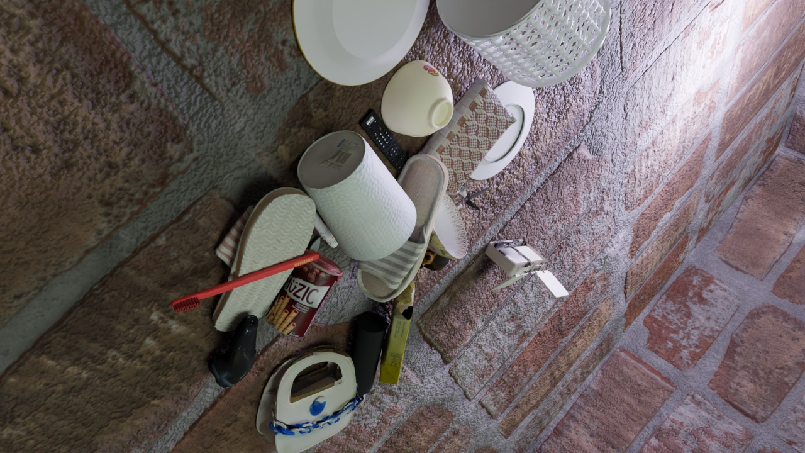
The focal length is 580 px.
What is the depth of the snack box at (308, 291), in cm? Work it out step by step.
Opposite edges: (326, 257), (279, 332)
Physical size across the view ≈ 13.6 cm
Size in pixels = √((326 - 279)² + (332 - 257)²) = 89 px
Distance = focal length · physical size / size in pixels = 580 · 13.6 / 89 = 88.6 cm
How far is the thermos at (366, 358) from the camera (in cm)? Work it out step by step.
Opposite edges: (376, 313), (357, 395)
Physical size across the view ≈ 17.1 cm
Size in pixels = √((376 - 357)² + (395 - 313)²) = 84 px
Distance = focal length · physical size / size in pixels = 580 · 17.1 / 84 = 118.1 cm
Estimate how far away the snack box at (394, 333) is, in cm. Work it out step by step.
Opposite edges: (411, 282), (389, 384)
Physical size across the view ≈ 20.7 cm
Size in pixels = √((411 - 389)² + (384 - 282)²) = 104 px
Distance = focal length · physical size / size in pixels = 580 · 20.7 / 104 = 115.4 cm
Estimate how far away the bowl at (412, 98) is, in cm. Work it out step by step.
Opposite edges: (417, 60), (417, 137)
Physical size across the view ≈ 11.8 cm
Size in pixels = 137 - 60 = 77 px
Distance = focal length · physical size / size in pixels = 580 · 11.8 / 77 = 88.9 cm
